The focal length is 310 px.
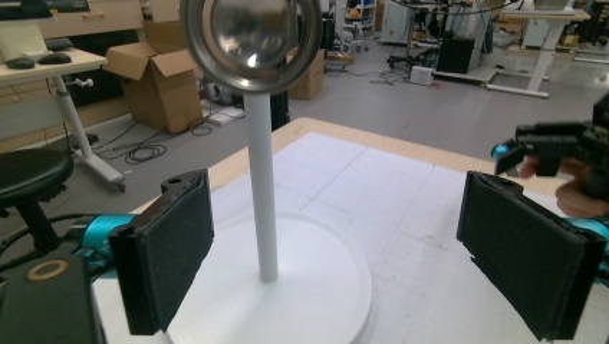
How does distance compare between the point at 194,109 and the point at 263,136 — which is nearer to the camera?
the point at 263,136

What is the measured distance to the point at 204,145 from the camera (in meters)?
1.993

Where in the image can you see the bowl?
(249,39)

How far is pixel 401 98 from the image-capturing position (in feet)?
9.212

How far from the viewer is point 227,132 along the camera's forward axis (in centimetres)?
216.1

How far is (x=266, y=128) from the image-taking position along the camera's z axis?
0.236 meters

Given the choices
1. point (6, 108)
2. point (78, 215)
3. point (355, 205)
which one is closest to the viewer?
point (355, 205)

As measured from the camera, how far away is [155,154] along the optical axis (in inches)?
74.63

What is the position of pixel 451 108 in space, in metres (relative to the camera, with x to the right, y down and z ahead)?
(1.226, -0.534, 2.589)

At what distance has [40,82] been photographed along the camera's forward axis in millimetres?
1647

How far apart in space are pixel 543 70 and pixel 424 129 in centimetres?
158.0

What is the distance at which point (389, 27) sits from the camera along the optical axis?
15.977ft

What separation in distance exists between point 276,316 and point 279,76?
0.685 ft

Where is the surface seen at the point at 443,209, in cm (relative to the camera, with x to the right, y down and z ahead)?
(19.2, 5.3, 43.0)

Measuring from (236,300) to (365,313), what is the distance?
122mm

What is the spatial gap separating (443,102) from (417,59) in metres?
1.164

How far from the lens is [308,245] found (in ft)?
1.172

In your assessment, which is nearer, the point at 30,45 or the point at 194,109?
the point at 30,45
